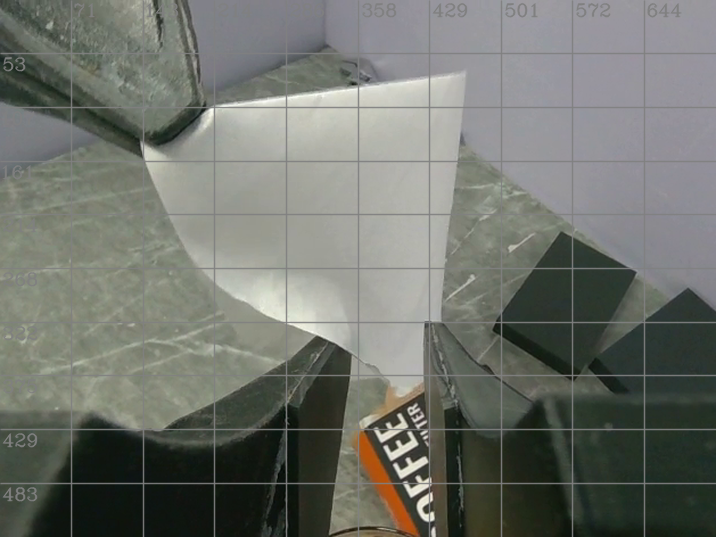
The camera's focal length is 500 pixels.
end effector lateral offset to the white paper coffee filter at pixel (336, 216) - 1.0cm to the left
